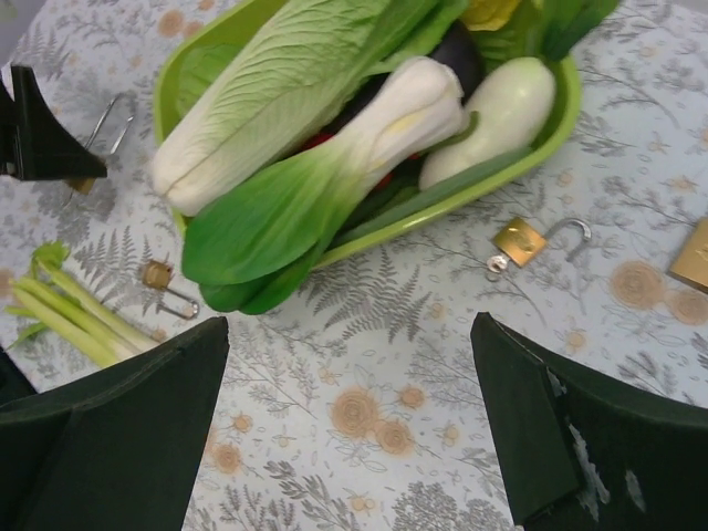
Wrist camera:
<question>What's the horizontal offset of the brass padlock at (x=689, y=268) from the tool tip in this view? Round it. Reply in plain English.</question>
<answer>About 26 centimeters right, I think.</answer>
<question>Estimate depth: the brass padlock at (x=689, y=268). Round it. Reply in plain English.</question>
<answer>Its depth is about 33 centimeters.</answer>
